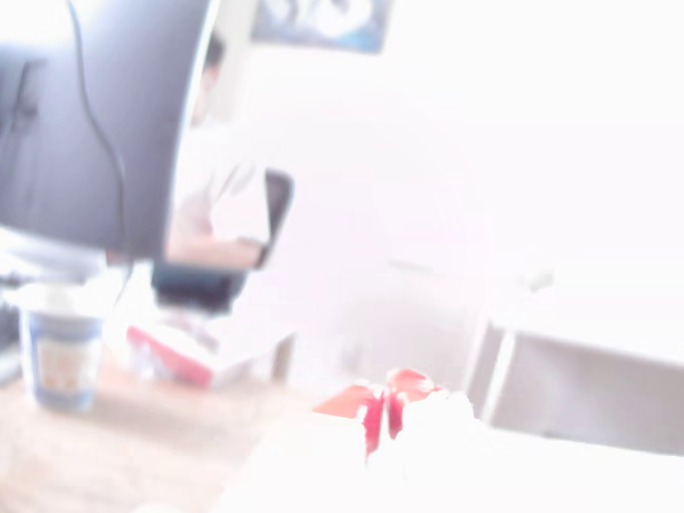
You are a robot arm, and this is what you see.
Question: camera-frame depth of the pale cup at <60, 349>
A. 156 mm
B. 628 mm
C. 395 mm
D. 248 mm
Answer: C

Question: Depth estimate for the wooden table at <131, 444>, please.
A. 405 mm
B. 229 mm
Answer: A

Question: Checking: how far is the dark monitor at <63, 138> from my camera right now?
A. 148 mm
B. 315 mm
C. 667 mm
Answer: C

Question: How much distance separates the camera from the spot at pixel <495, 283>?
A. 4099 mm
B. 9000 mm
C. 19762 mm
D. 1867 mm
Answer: D

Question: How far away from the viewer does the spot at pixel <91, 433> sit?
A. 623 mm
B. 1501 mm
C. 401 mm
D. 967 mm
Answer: C

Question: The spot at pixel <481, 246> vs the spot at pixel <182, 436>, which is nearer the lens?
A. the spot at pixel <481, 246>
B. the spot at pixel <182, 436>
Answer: B

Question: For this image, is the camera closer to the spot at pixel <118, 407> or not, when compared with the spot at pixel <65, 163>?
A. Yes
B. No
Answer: A

